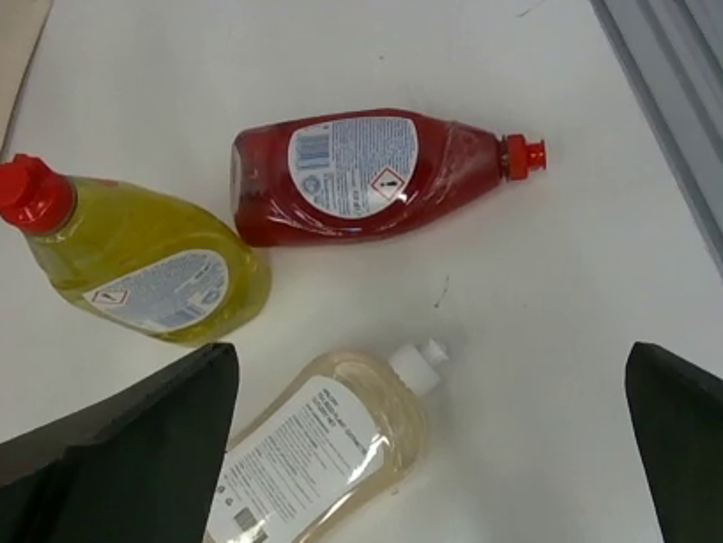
To grasp the bottle at pixel (x=149, y=262), the jaws have to slide left.
The scene depth at the bottle at pixel (x=149, y=262) is 36 cm.
Distance from the fingertips to the red cap at pixel (x=34, y=197): 23 cm.
